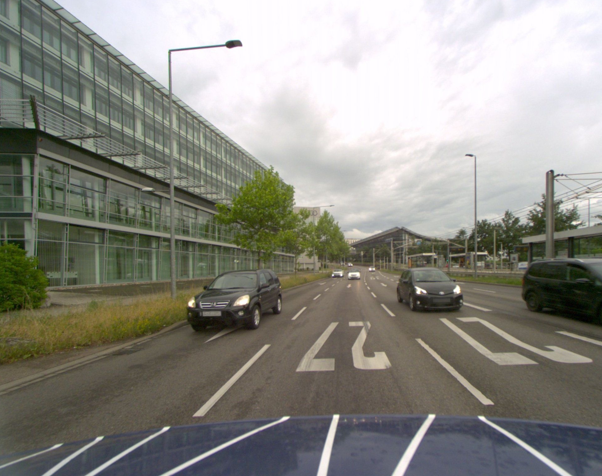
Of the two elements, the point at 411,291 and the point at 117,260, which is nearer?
the point at 411,291

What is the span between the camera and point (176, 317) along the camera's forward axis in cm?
977

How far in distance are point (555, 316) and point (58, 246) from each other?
29801mm

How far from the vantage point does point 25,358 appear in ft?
19.3

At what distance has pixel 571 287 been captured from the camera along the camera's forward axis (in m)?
6.45

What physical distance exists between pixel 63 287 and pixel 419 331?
70.4 ft

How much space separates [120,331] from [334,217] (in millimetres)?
45243

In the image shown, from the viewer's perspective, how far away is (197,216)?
106ft

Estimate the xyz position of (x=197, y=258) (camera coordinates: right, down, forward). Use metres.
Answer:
(-10.86, 2.31, 32.03)

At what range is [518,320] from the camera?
719cm

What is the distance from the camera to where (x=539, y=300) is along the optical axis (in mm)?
7546

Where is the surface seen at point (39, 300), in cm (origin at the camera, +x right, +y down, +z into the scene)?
(-1025, 258, 1248)

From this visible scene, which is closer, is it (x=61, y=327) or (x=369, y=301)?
(x=61, y=327)

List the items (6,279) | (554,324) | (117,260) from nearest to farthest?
(554,324), (6,279), (117,260)

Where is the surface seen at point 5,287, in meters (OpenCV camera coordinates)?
(-10.42, 1.89, 11.44)

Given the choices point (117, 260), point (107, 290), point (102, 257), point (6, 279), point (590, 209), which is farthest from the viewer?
point (590, 209)

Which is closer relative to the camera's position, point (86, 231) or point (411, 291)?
point (411, 291)

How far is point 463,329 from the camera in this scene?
21.8 ft

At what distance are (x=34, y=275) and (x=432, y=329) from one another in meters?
15.1

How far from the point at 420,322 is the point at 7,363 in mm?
9118

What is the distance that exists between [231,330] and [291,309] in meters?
4.96

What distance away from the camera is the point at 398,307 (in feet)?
36.0

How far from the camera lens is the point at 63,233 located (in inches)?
854
